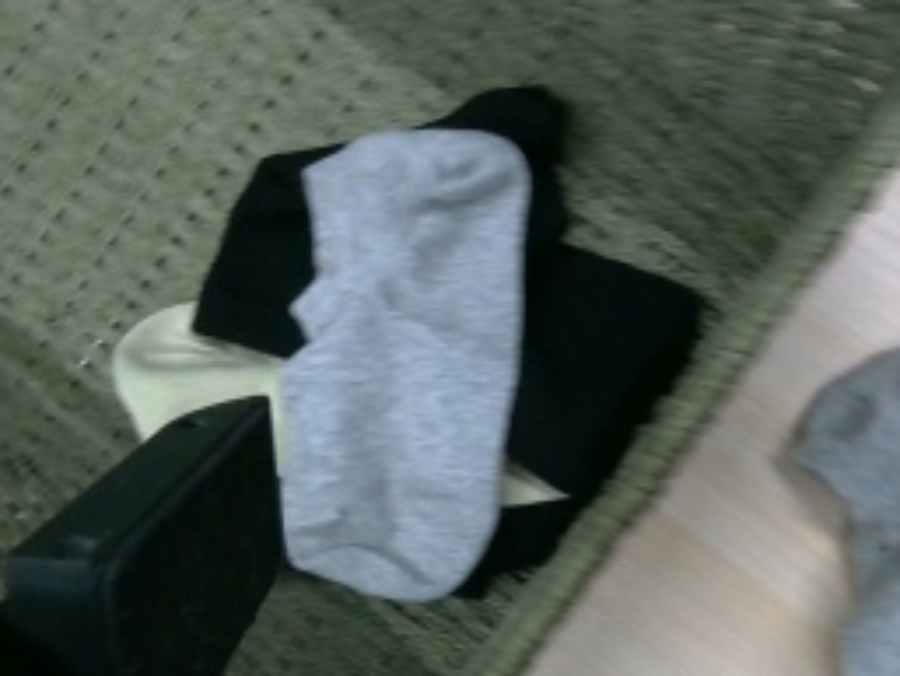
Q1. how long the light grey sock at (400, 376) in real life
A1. 141 millimeters.

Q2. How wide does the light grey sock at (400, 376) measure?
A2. 65 millimeters.

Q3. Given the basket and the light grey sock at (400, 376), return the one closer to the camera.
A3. The light grey sock.

